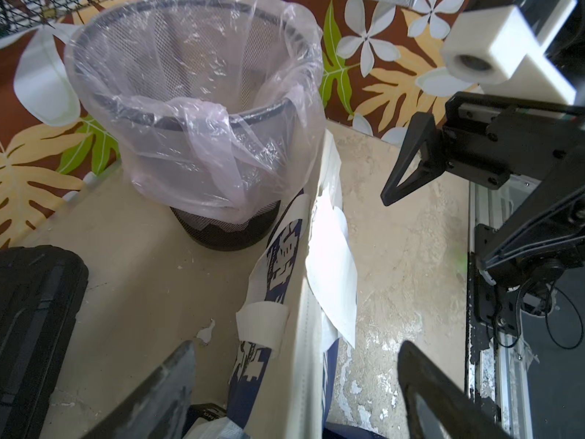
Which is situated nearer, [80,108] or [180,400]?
[180,400]

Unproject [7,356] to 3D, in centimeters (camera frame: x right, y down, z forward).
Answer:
(-30.9, 13.9, 27.5)

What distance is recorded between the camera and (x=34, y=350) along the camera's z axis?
0.29 meters

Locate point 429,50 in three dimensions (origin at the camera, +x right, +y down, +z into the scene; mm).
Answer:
(284, -328, 500)

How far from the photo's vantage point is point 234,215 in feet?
0.93

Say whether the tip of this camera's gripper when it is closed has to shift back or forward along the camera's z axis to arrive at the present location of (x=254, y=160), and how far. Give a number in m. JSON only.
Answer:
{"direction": "forward", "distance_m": 0.125}

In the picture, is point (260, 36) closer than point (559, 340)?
Yes

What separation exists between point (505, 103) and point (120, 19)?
385 millimetres

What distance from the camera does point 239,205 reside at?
270 millimetres

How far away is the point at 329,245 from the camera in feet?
0.57

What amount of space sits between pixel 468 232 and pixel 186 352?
0.58m

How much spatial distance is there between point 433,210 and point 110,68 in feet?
1.90

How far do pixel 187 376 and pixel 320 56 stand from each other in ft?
0.95

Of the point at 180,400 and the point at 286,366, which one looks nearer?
the point at 180,400

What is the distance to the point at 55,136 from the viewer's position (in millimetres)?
422

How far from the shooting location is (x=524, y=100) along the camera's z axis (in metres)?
0.17

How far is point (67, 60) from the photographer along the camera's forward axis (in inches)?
8.60

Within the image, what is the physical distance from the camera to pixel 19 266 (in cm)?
32.4

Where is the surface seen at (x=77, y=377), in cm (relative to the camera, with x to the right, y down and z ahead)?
(-27.6, 19.1, 32.4)

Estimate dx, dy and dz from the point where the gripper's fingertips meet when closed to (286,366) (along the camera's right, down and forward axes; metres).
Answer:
(-0.005, 0.014, 0.020)

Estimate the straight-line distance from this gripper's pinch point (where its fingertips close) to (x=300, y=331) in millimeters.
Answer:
26

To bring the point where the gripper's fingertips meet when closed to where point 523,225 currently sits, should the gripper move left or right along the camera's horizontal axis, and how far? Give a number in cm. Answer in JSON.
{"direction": "right", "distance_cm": 13.4}

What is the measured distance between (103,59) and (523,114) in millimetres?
374

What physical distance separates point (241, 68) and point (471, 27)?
0.31 m

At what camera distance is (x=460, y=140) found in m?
0.21

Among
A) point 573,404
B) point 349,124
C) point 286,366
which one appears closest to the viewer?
point 286,366

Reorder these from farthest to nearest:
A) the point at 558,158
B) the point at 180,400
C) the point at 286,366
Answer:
the point at 558,158, the point at 286,366, the point at 180,400
